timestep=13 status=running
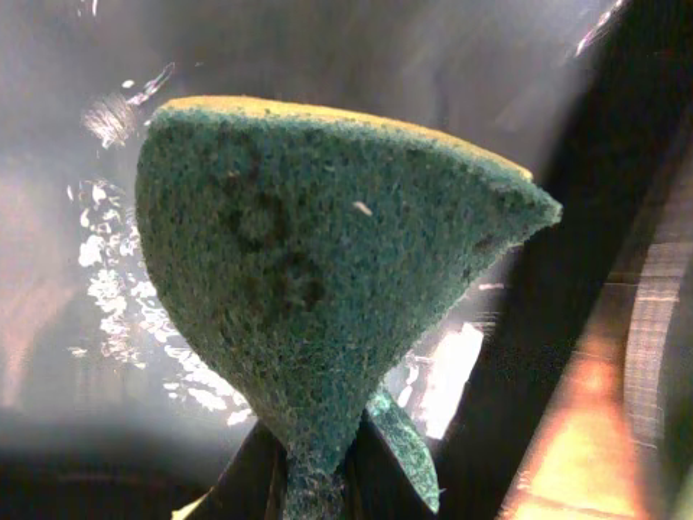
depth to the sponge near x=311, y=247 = 2.6 inches
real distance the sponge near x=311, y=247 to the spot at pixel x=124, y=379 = 4.5 inches
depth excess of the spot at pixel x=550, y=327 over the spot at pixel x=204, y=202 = 2.9 inches
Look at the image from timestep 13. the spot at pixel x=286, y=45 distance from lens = 4.6 inches
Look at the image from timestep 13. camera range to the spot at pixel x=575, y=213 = 5.3 inches
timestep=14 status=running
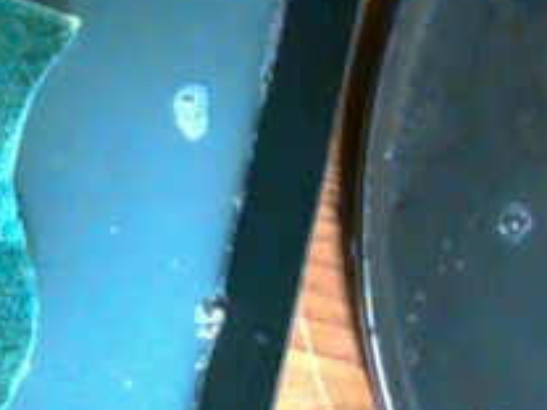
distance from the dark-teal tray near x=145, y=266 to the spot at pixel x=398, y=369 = 3.5 inches
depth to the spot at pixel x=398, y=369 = 11.1 inches
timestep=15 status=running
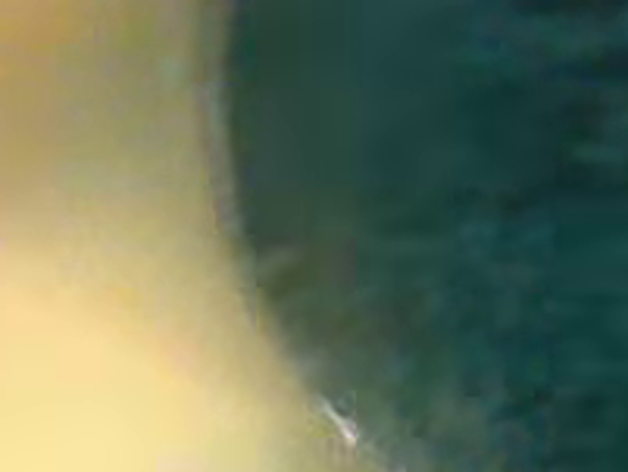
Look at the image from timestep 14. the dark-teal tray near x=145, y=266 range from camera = 9.8 inches
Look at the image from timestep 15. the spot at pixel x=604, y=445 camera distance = 3.3 inches
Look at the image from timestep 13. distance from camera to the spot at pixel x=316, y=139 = 2.4 inches
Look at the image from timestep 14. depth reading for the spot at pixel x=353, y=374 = 11.2 inches
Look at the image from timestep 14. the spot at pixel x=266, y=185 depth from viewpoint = 9.9 inches
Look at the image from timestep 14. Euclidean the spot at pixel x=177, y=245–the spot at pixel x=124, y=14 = 2.7 inches
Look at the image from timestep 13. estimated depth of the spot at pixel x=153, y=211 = 2.8 inches
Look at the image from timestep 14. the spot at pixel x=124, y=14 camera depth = 9.4 inches
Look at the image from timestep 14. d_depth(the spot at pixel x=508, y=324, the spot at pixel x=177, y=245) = 1.9 inches
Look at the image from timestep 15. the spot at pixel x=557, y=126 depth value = 3.3 inches
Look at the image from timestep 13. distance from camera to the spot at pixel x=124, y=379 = 5.8 inches
